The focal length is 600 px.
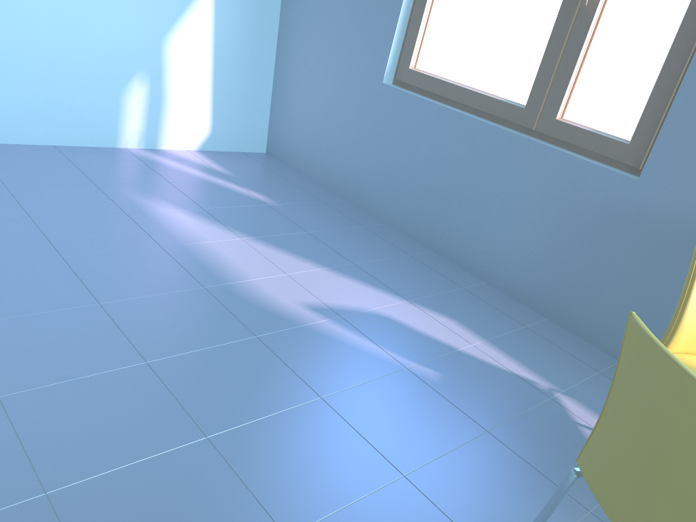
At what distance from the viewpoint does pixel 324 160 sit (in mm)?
3708

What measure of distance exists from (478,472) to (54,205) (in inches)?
80.1

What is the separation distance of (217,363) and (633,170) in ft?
5.95

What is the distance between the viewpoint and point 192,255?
2468 mm

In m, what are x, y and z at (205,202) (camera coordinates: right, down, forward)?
(-0.72, -0.30, 3.04)

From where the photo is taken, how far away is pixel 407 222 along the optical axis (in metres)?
3.27

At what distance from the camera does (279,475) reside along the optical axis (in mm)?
1490

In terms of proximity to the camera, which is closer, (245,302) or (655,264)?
(245,302)

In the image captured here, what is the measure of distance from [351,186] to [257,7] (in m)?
1.29

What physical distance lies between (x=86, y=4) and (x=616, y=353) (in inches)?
120

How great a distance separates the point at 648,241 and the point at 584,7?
101cm

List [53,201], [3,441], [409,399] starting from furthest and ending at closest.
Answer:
1. [53,201]
2. [409,399]
3. [3,441]

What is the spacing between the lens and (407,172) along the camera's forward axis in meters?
3.24

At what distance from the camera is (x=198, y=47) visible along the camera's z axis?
357 centimetres

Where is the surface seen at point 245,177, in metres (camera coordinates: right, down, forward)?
(-0.60, -0.50, 3.56)

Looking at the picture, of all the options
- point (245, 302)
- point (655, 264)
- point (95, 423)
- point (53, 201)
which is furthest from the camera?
point (53, 201)

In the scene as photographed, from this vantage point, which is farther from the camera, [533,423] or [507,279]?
[507,279]

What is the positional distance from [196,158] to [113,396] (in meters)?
2.29

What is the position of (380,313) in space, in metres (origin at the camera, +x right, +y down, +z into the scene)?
(0.13, 0.21, 2.40)

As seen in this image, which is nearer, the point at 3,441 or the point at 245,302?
the point at 3,441

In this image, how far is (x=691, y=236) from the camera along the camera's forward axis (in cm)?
226

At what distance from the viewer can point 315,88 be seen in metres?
3.69

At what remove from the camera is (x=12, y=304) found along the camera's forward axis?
187 centimetres
